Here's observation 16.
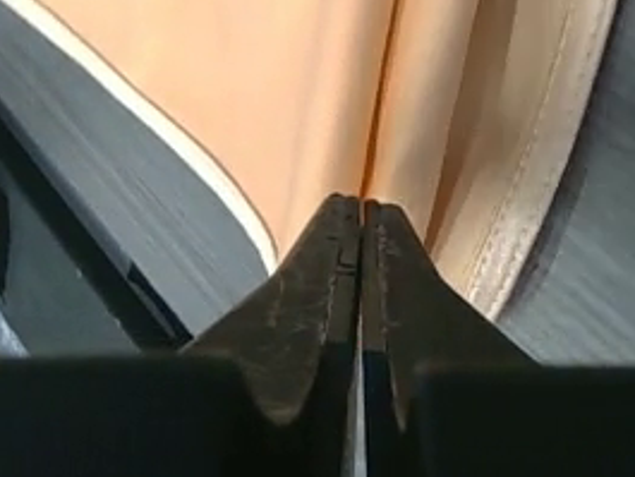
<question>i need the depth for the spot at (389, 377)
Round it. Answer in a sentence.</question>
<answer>Measured from the camera, the spot at (389, 377) is 3 inches away.</answer>
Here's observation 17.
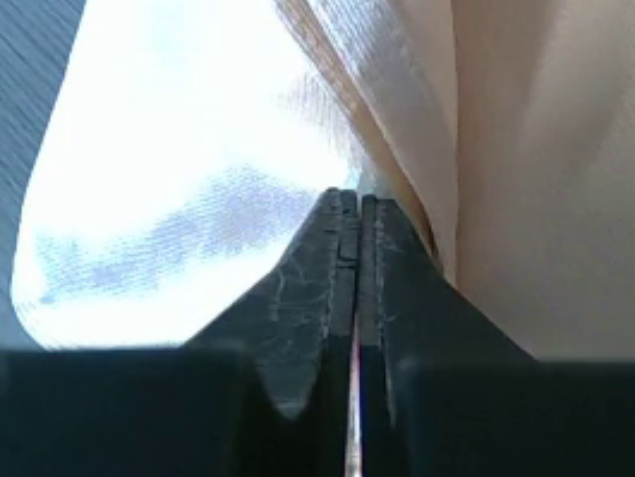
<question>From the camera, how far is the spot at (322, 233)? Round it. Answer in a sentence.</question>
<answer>From the look of it, the spot at (322, 233) is 5 inches from the camera.</answer>
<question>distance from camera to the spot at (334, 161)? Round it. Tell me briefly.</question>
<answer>The depth at the spot at (334, 161) is 6 inches.</answer>
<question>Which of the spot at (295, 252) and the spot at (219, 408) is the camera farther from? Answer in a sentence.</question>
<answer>Comparing the spot at (295, 252) with the spot at (219, 408), the object at greater depth is the spot at (295, 252).</answer>
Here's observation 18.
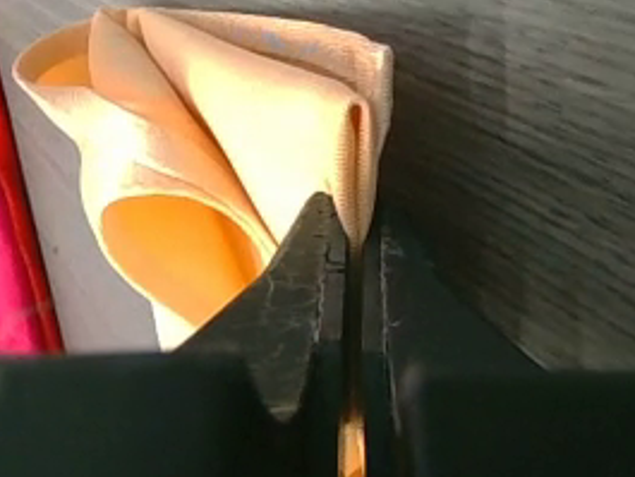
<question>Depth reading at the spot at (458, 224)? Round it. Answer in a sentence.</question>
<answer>The estimated depth of the spot at (458, 224) from the camera is 6 inches.</answer>
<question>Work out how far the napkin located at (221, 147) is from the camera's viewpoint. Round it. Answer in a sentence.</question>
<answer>The z-distance from the camera to the napkin located at (221, 147) is 7 inches.</answer>
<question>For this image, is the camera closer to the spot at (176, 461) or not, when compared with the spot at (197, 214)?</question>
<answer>Yes.</answer>
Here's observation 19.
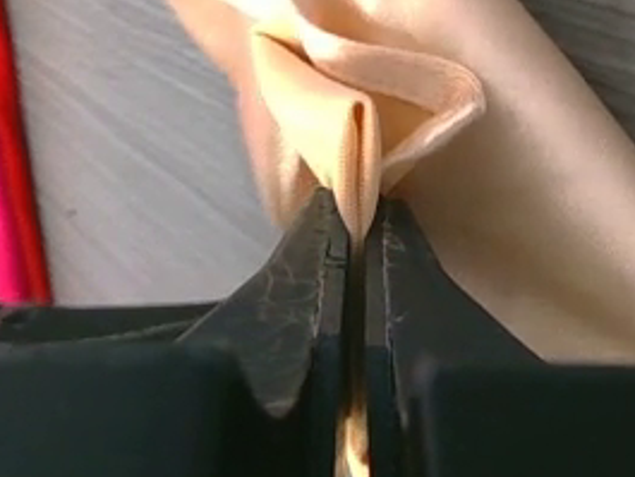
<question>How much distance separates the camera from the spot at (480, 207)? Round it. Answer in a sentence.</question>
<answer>The distance between the lens and the spot at (480, 207) is 6 inches.</answer>
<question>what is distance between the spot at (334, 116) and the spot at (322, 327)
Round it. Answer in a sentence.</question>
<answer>The spot at (334, 116) and the spot at (322, 327) are 2 inches apart.</answer>
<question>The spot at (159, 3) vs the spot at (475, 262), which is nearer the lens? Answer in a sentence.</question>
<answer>Out of the spot at (159, 3) and the spot at (475, 262), closest to the camera is the spot at (475, 262).</answer>
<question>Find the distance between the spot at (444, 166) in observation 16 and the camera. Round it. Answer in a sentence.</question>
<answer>The distance from the camera to the spot at (444, 166) in observation 16 is 6 inches.</answer>
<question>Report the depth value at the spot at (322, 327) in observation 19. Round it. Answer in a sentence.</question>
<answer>The z-distance from the camera to the spot at (322, 327) in observation 19 is 4 inches.</answer>
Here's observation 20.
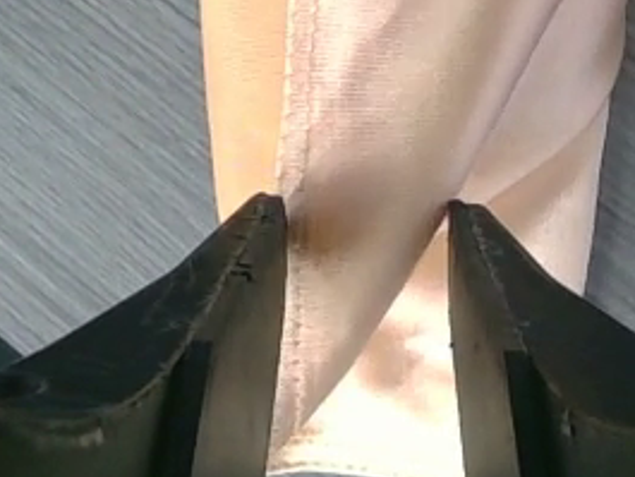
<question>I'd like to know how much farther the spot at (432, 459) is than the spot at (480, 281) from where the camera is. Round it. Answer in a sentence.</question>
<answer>The spot at (432, 459) is more remote from the camera than the spot at (480, 281) by 4 inches.</answer>
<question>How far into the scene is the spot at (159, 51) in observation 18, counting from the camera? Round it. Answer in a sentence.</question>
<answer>The distance between the lens and the spot at (159, 51) in observation 18 is 8 inches.</answer>
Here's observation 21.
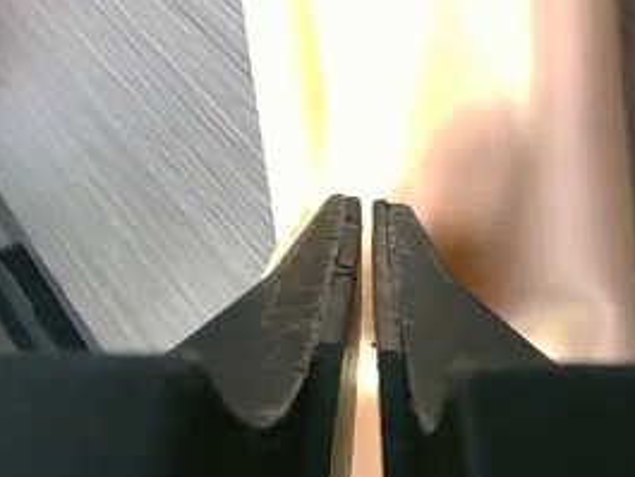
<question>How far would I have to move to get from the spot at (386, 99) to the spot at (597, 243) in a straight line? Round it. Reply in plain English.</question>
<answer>Straight-line distance, the spot at (386, 99) to the spot at (597, 243): 2 inches.</answer>
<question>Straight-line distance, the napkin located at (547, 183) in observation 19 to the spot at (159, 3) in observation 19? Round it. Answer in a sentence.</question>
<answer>As the crow flies, the napkin located at (547, 183) in observation 19 to the spot at (159, 3) in observation 19 is 6 inches.</answer>
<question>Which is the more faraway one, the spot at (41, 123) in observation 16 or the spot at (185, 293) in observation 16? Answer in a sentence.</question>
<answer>Depth comparison of the spot at (41, 123) in observation 16 and the spot at (185, 293) in observation 16: the farther is the spot at (41, 123) in observation 16.</answer>
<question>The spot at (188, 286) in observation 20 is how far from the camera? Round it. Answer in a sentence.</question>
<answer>The spot at (188, 286) in observation 20 appears at a camera distance of 4 inches.</answer>
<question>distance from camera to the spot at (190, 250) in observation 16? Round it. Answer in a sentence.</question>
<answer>The camera sees the spot at (190, 250) in observation 16 at a depth of 11 inches.</answer>
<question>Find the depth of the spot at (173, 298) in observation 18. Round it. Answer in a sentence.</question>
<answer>Relative to the camera, the spot at (173, 298) in observation 18 sits at a depth of 8 inches.</answer>
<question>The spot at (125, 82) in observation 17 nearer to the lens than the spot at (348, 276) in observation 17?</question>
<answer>No.</answer>
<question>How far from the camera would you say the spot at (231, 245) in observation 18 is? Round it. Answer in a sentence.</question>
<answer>From the look of it, the spot at (231, 245) in observation 18 is 8 inches from the camera.</answer>
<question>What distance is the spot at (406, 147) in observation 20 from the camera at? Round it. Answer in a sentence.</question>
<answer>The estimated depth of the spot at (406, 147) in observation 20 from the camera is 6 inches.</answer>
